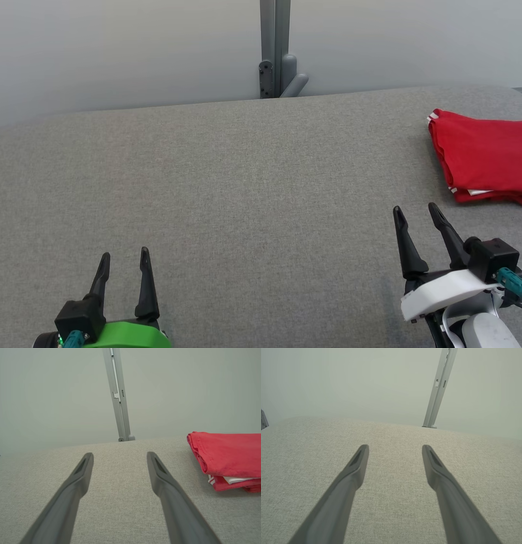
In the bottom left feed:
The z-distance from the camera to point (64, 441) is 0.75 m.
Weighing the garment at (240, 455) against point (110, 524) for camera distance, the nearer is point (110, 524).
The picture puts point (25, 410) at a depth of 0.66 m.
The z-distance from the camera to point (38, 392) is 0.61 m.
In this image, the depth of point (22, 386) is roughly 0.59 m.
